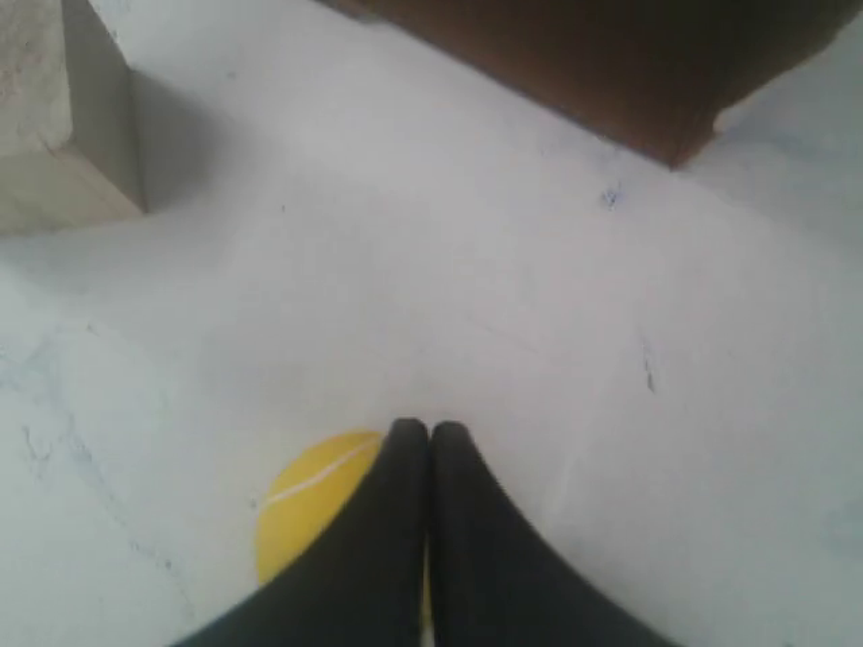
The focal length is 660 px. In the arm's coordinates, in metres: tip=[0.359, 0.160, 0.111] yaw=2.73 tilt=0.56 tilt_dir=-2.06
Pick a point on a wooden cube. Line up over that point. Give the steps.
Wooden cube: at (70, 174)
Spot straight below the gripper: (404, 452)
Error right in the image ≈ -0.096 m
Error up in the image ≈ 0.075 m
Image right, in the arm's axes = (cos(yaw), sin(yaw)) = (cos(2.73), sin(2.73)) = (-0.916, 0.400)
Image up, in the arm's axes = (-sin(yaw), cos(yaw)) = (-0.400, -0.916)
Move = error right * image right + error up * image up = -0.096 * (-0.916, 0.400) + 0.075 * (-0.400, -0.916) = (0.058, -0.107) m
Target = tip + move = (0.359, 0.160) + (0.058, -0.107) = (0.417, 0.053) m
Distance to move = sqrt(0.058^2 + (-0.107)^2) = 0.122 m
Lined up to begin with (within 0.02 m)? 0.122 >= 0.02, so no
